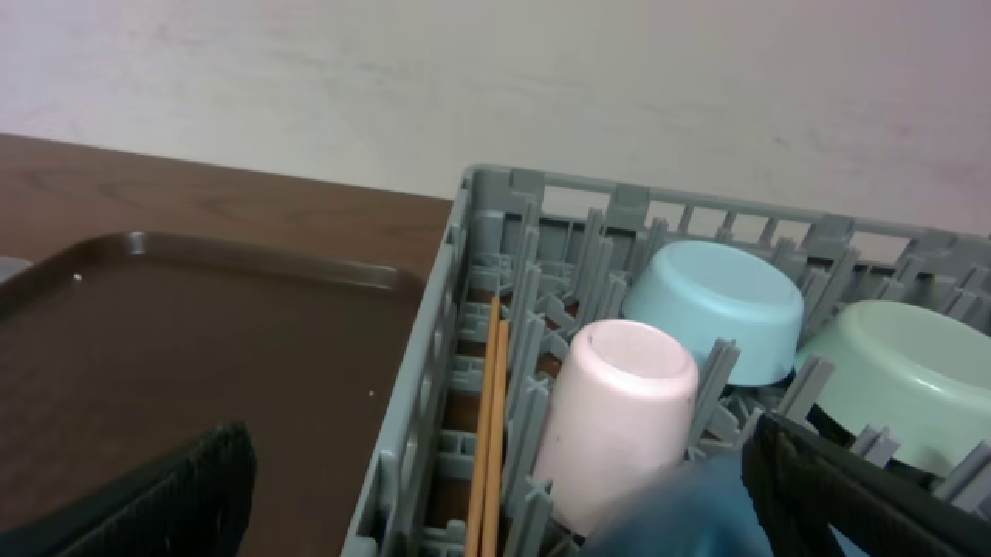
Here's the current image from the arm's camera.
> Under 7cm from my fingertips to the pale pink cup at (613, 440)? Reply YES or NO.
NO
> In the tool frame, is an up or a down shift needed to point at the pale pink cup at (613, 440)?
down
